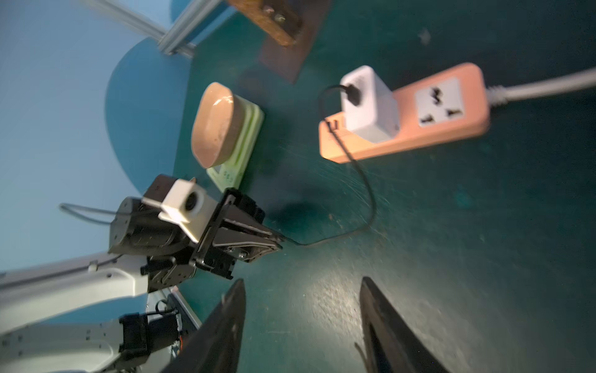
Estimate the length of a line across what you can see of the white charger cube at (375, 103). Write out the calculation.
Actual size ≈ 5.2 cm
Endpoints: (342, 109), (395, 100)
Size in the image = sqrt((395 - 342)^2 + (109 - 100)^2) = 54 px
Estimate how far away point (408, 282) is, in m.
0.208
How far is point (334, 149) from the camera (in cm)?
25.0
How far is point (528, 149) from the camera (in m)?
0.163
